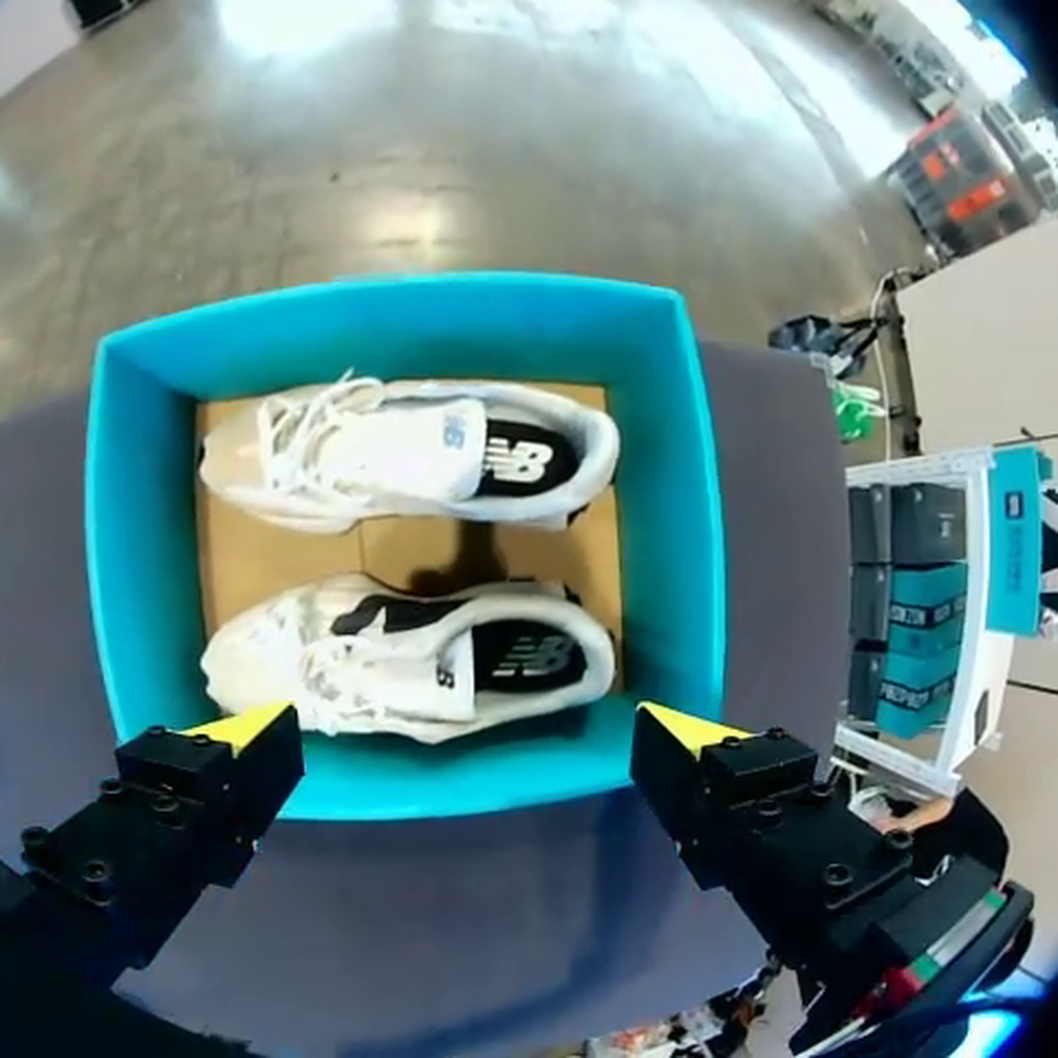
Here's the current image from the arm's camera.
Could a parallel gripper set to 4 inches close around the insole at <530, 461>?
=> Yes
